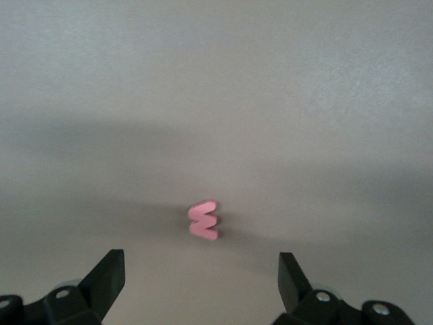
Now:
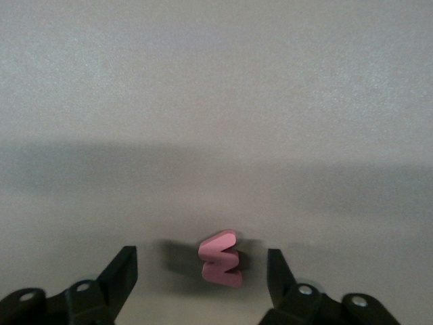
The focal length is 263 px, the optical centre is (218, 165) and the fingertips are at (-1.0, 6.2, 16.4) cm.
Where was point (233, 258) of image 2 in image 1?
[212, 219]
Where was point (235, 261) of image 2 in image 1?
[214, 221]
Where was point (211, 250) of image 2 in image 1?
[197, 212]
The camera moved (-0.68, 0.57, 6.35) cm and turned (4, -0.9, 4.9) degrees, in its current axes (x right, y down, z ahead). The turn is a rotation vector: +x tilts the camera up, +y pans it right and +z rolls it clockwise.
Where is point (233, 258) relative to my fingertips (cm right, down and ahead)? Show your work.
Same point in image 1: (212, 219)
Lens distortion: small
With the camera's turn undone = (212, 219) rotated by (-4, 0.9, -4.9) degrees = (222, 239)
Parallax in y = 239 - 258 = -19 px
Pixels from centre = 239 - 165 = 74 px
Depth = (focal length × move down - pixels from centre × move ahead) / parallax = (263 × 0.57 - 74 × 6.35) / (-19) = (149.91 - 469.9) / (-19) = -319.99 / (-19) = 16.8 cm
Right of the camera = (x - centre x) × depth / focal length = (233 - 218) × 16.8 / 263 = 1.0 cm
Down from the camera = (y - centre y) × depth / focal length = (258 - 165) × 16.8 / 263 = 5.9 cm
Offset = (right, down, depth) - fingertips = (1.0, 5.9, 16.8) - (-1.0, 6.2, 16.4) = (2.0, -0.3, 0.4) cm
Between the fingers? yes
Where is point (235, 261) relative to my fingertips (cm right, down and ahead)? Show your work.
Same point in image 1: (214, 221)
Lens distortion: small
With the camera's turn undone = (214, 221) rotated by (-4, 0.9, -4.9) degrees = (224, 240)
Parallax in y = 240 - 261 = -21 px
Pixels from centre = 240 - 165 = 75 px
Depth = (focal length × move down - pixels from centre × move ahead) / parallax = (263 × 0.57 - 75 × 6.35) / (-21) = (149.91 - 476.25) / (-21) = -326.34 / (-21) = 15.5 cm
Right of the camera = (x - centre x) × depth / focal length = (235 - 218) × 15.5 / 263 = 1.0 cm
Down from the camera = (y - centre y) × depth / focal length = (261 - 165) × 15.5 / 263 = 5.7 cm
Offset = (right, down, depth) - fingertips = (1.0, 5.7, 15.5) - (-1.0, 6.2, 16.4) = (2.0, -0.5, -0.9) cm
Between the fingers? maybe
